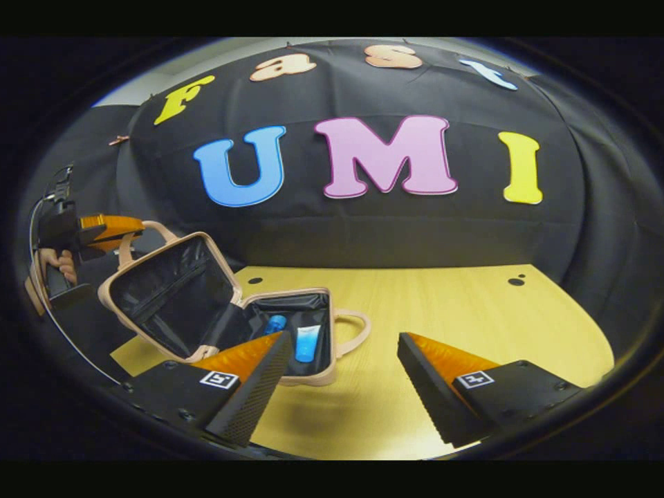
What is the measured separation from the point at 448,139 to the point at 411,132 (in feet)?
0.348

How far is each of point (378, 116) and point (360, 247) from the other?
0.465 m

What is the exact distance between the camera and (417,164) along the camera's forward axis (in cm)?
47.3

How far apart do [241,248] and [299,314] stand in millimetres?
430

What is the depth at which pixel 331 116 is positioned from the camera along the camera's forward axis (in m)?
0.440

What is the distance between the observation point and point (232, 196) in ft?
2.050

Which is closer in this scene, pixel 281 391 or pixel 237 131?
pixel 281 391

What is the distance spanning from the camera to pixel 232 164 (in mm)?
566

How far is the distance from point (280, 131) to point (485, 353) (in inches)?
31.31

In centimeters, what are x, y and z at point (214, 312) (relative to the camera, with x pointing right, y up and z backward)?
(-26.6, -15.6, -39.3)

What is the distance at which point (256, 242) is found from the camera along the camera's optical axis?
2.406 feet

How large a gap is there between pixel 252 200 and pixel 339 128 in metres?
0.368

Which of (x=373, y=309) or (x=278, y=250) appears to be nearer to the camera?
(x=373, y=309)

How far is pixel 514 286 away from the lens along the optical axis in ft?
1.556

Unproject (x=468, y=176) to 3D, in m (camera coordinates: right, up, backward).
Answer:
(0.376, 0.244, -0.451)

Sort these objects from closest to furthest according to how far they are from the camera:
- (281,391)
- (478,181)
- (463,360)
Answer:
1. (463,360)
2. (281,391)
3. (478,181)

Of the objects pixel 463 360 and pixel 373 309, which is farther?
pixel 373 309

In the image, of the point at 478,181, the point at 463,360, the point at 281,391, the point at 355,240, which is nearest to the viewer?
the point at 463,360

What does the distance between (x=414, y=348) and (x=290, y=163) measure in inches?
22.84

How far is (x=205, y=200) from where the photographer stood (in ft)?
2.071

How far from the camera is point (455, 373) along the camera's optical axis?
71 mm

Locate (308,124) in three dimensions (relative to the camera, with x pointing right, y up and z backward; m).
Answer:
(-0.068, 0.387, -0.464)

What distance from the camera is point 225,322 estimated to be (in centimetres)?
38.5
